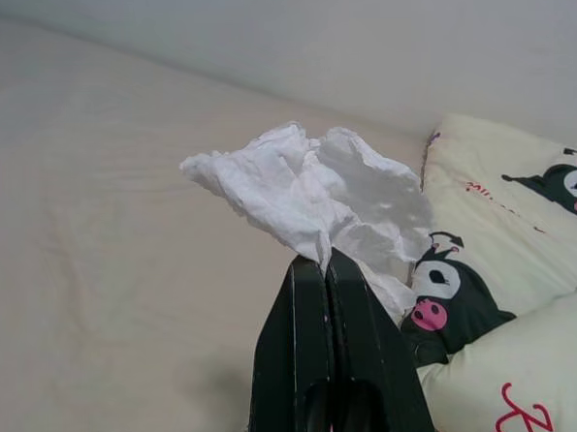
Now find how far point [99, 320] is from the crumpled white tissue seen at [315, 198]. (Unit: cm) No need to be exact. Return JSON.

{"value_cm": 41}

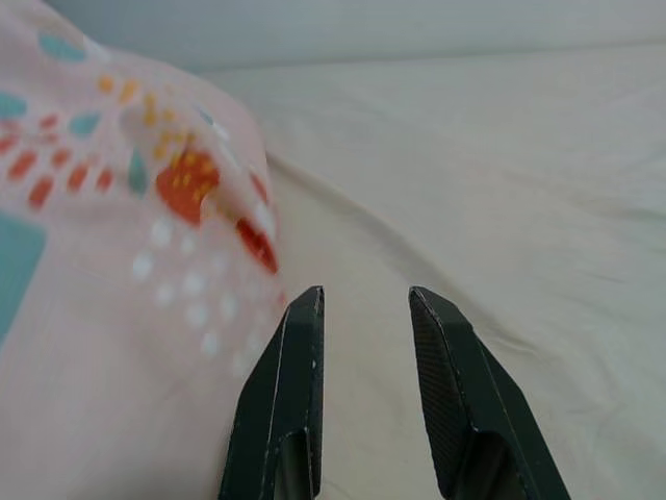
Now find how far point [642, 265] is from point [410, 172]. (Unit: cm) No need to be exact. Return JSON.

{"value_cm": 22}

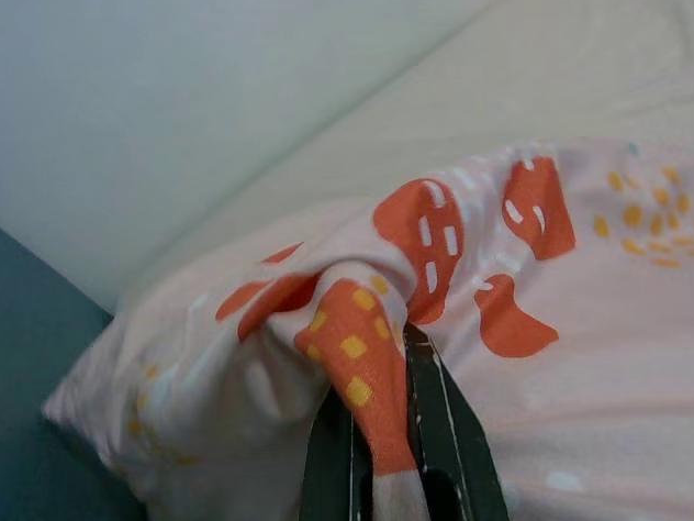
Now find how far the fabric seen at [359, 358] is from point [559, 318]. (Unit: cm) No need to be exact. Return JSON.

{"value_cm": 8}

